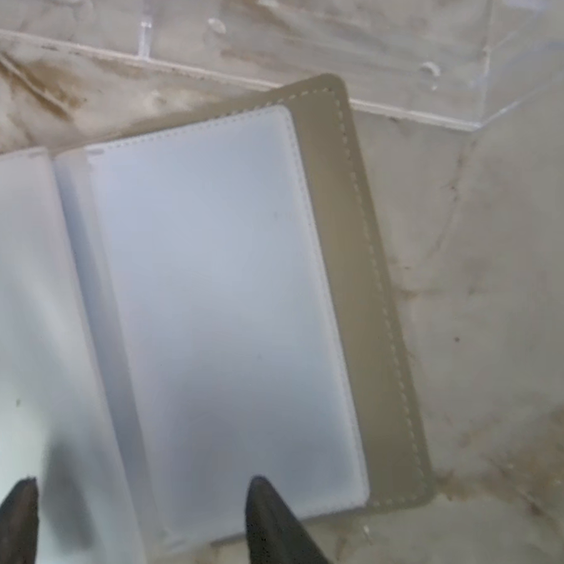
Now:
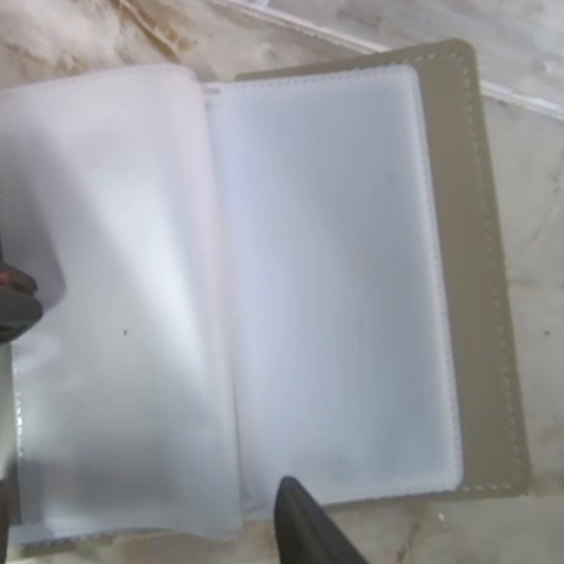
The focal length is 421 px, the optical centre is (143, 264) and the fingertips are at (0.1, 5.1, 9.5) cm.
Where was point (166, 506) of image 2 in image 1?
[89, 549]
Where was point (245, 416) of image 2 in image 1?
[147, 465]
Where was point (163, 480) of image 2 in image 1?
[82, 526]
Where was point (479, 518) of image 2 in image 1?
[403, 527]
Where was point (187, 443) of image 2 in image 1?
[93, 493]
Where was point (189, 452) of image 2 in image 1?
[96, 502]
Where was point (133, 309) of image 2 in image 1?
[21, 382]
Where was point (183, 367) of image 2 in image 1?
[77, 428]
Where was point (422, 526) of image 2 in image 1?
[348, 540]
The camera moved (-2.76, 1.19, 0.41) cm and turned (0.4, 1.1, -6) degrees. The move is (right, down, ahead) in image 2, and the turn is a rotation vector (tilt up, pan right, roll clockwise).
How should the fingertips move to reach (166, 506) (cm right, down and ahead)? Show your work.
Match in image 1: (89, 549)
Lens distortion: small
With the camera's turn undone = (89, 549) rotated by (-0.4, -1.1, 6) degrees = (51, 547)
Parallax in x = 51 - 166 = -115 px
Pixels from centre = 51 - 143 = -92 px
Depth = (focal length * move right - pixels from centre * move ahead) / parallax = (421 * (-2.76) - (-92) * 0.41) / (-115) = (-1161.96 - (-37.72)) / (-115) = -1124.24 / (-115) = 9.8 cm
Right of the camera ~ 0.5 cm
Down from the camera ~ 5.2 cm
From the fingertips = (right, down, depth) - fingertips = (0.5, 5.2, 9.8) - (0.1, 5.1, 9.5) = (0.4, 0.1, 0.3) cm
Would the fingertips close on that exact spot? yes
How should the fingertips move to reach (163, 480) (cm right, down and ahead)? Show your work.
Match in image 1: (82, 526)
Lens distortion: small
With the camera's turn undone = (82, 526) rotated by (-0.4, -1.1, 6) degrees = (46, 523)
Parallax in x = 46 - 163 = -117 px
Pixels from centre = 46 - 143 = -97 px
Depth = (focal length * move right - pixels from centre * move ahead) / parallax = (421 * (-2.76) - (-97) * 0.41) / (-117) = (-1161.96 - (-39.77)) / (-117) = -1122.19 / (-117) = 9.6 cm
Right of the camera ~ 0.5 cm
Down from the camera ~ 4.6 cm
From the fingertips = (right, down, depth) - fingertips = (0.5, 4.6, 9.6) - (0.1, 5.1, 9.5) = (0.4, -0.5, 0.1) cm
Would the fingertips close on that exact spot? yes
